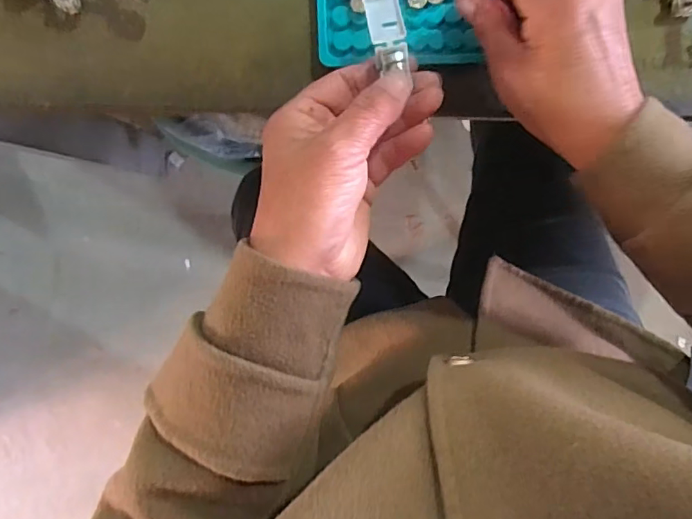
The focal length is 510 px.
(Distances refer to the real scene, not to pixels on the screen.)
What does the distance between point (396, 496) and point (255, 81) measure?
245 mm

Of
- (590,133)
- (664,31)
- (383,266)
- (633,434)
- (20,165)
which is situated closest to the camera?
(633,434)

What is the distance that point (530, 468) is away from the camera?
20.7 cm

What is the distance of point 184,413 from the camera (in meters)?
0.260

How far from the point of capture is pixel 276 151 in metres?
0.261

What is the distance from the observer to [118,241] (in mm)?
1095

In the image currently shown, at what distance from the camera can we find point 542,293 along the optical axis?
0.428 metres

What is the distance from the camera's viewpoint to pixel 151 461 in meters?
0.262

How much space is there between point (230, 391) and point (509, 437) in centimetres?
12.9

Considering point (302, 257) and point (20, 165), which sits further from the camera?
point (20, 165)

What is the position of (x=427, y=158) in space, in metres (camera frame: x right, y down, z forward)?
(0.161, -0.195, 0.957)

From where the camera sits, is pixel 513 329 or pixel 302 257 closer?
pixel 302 257

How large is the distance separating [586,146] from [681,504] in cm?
16.4

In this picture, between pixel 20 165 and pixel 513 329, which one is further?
pixel 20 165

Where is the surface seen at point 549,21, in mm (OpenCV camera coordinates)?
(96, -113, 223)

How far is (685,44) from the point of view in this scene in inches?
11.52

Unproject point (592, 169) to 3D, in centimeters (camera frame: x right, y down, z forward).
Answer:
(13.0, -4.7, 24.9)

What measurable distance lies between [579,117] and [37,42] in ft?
1.037

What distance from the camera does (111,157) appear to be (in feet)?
2.726

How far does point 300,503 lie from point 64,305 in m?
0.997

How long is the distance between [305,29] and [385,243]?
69.9 centimetres

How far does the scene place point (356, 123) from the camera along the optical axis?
0.811 ft

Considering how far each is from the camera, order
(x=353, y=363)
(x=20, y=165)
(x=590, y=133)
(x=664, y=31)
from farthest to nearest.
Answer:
(x=20, y=165), (x=353, y=363), (x=664, y=31), (x=590, y=133)
